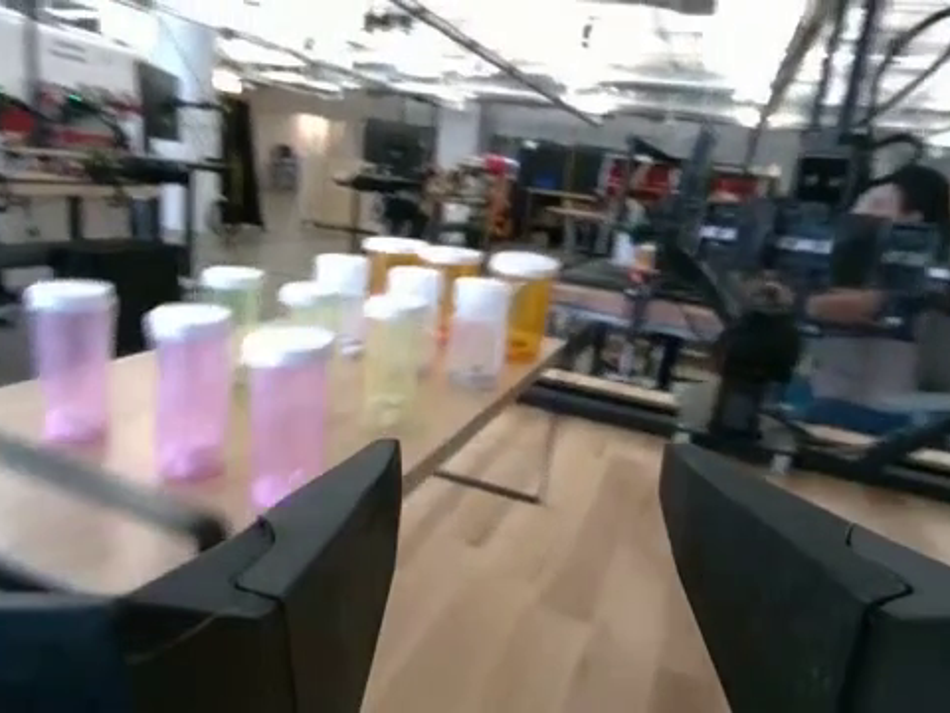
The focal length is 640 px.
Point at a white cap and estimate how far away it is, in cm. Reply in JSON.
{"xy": [285, 345], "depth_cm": 21.1}
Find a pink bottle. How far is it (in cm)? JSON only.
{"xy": [189, 327], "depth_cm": 22.0}
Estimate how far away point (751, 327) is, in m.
0.684
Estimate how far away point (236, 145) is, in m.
4.428
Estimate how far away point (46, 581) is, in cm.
17.9
